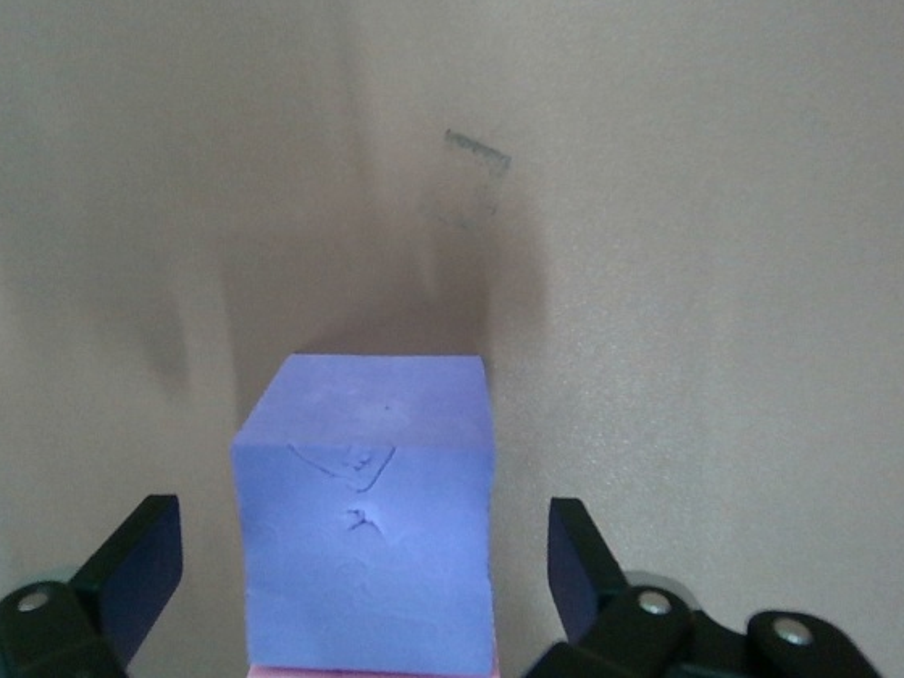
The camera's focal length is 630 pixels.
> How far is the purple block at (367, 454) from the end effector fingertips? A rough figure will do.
~4 centimetres
